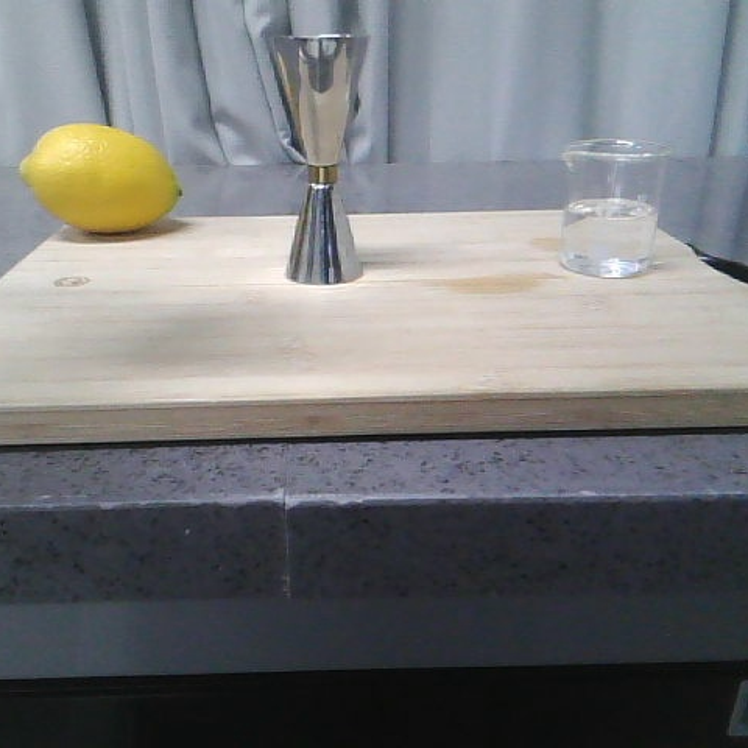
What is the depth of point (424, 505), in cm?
24.4
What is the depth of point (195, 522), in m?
0.245
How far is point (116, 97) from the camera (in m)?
0.817
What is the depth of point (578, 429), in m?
0.273
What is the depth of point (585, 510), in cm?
24.5
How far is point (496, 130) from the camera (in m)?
0.831
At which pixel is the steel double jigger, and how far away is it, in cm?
(323, 69), 34.8 cm
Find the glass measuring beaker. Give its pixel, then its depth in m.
(605, 234), 0.373 m
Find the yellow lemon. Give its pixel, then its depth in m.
(97, 178), 0.437 m
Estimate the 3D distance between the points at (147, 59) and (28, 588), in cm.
65.4
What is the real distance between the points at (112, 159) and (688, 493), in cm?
34.9
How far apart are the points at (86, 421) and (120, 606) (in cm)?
7.2
